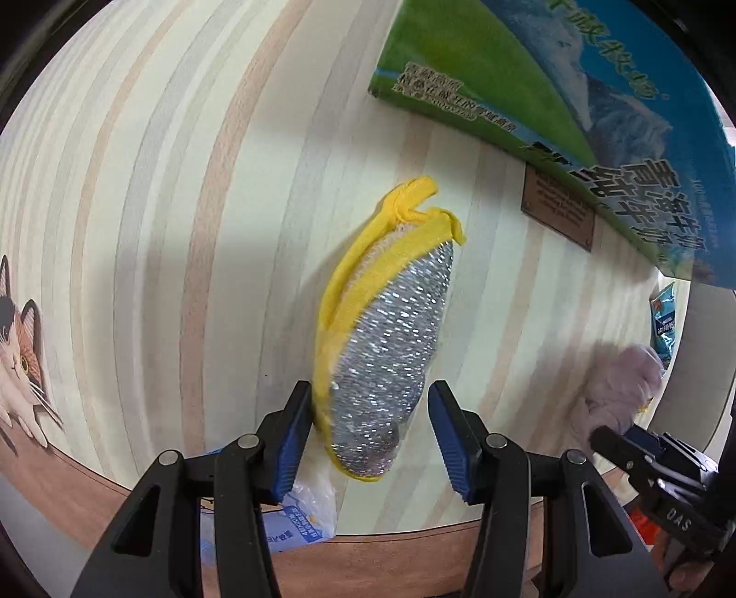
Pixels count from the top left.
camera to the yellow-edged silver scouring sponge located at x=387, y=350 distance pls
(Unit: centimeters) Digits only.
9.0
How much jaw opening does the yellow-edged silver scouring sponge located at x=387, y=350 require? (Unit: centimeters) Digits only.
4.4
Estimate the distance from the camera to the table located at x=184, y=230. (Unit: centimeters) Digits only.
8.7
